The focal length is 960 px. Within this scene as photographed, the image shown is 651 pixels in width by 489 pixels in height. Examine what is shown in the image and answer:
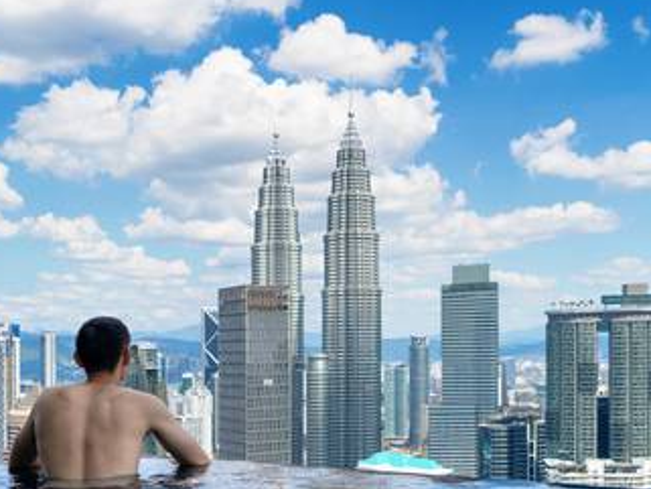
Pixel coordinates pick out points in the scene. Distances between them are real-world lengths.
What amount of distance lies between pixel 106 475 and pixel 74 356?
89 cm

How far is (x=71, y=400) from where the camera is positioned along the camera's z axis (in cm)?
677

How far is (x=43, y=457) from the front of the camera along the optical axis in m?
6.94

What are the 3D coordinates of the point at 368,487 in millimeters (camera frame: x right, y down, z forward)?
(360, 2086, 8219)

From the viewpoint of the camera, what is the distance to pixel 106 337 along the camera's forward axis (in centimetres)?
674

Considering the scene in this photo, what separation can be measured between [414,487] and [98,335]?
3.24 meters

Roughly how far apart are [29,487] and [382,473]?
11.3ft

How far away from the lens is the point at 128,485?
6.88m

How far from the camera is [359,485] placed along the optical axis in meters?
8.31

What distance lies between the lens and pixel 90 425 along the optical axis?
6788mm

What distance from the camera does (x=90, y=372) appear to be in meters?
6.82

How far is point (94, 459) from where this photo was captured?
6807 mm

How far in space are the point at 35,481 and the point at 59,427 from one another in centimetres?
101

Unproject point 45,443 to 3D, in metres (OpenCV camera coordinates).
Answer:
(-2.03, 1.45, 6.88)

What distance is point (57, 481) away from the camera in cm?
693

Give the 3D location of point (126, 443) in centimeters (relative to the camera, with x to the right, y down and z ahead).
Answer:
(-143, 143, 683)
